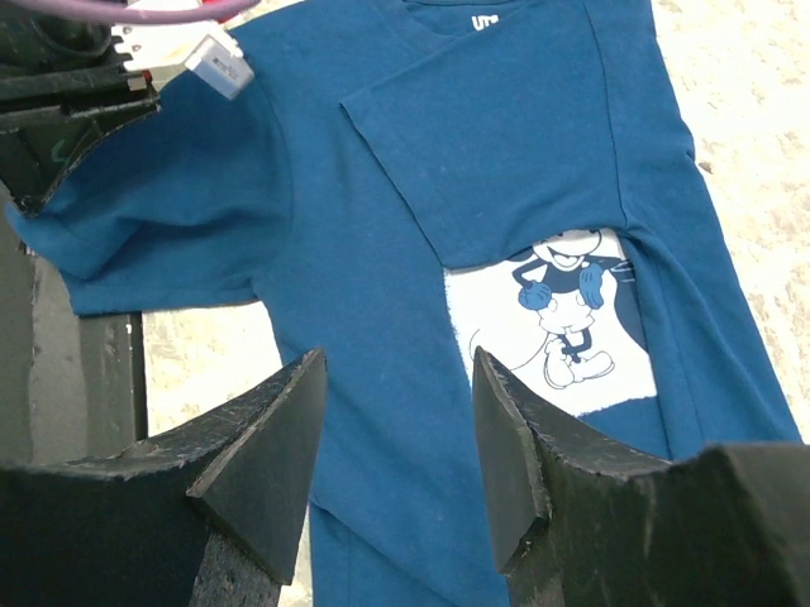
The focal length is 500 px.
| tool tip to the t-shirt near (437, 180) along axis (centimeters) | 21 |
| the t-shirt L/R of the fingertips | right |
